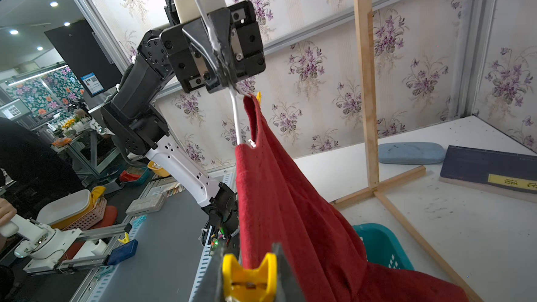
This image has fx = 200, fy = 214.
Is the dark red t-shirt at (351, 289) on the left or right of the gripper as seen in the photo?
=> Going by the photo, right.
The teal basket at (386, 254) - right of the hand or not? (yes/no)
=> yes
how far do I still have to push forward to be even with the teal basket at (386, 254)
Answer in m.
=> 0.180m in the pointing direction.
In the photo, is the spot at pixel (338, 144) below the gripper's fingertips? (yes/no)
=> No.
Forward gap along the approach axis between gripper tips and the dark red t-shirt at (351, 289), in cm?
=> Around 10.6cm to go.
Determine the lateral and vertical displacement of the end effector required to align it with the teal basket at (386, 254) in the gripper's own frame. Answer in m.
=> The sideways and vertical offset from the gripper's axis to the teal basket at (386, 254) is 0.245m to the right and 0.248m down.
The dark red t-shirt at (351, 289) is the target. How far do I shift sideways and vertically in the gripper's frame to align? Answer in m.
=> It's 0.144m to the right and 0.216m down in the gripper's frame.
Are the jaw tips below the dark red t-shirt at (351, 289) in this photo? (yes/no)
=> No.
